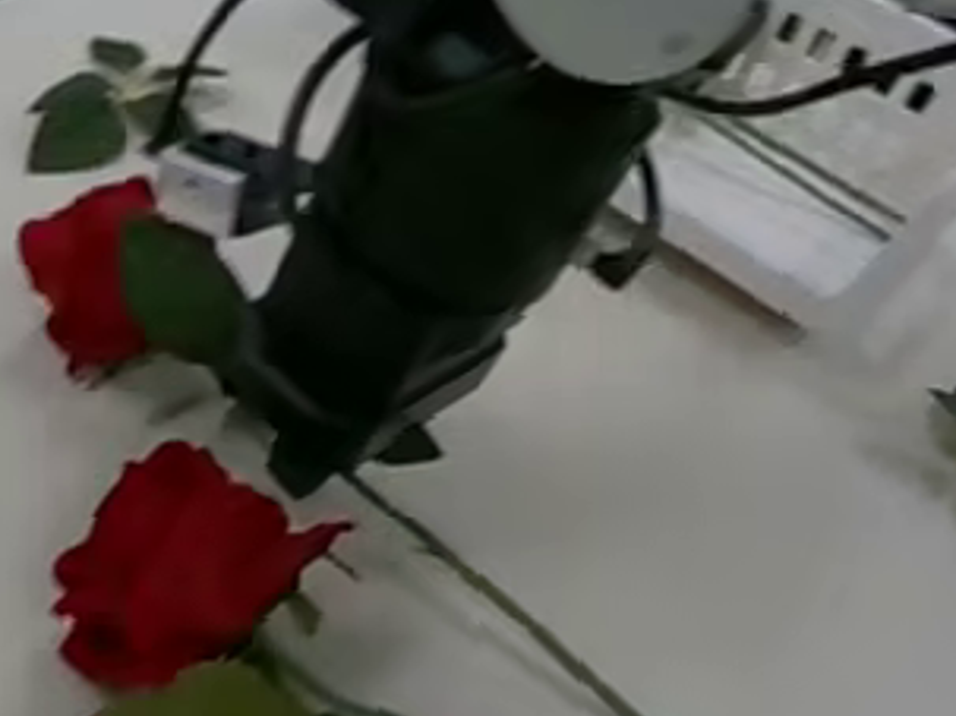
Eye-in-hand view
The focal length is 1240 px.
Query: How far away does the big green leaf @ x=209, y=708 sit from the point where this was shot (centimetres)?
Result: 37.4 cm.
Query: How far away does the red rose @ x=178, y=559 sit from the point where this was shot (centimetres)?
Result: 36.7 cm.
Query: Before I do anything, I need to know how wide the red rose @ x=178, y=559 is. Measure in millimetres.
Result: 78 mm.
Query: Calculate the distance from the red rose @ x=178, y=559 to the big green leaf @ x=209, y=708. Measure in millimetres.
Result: 47 mm.
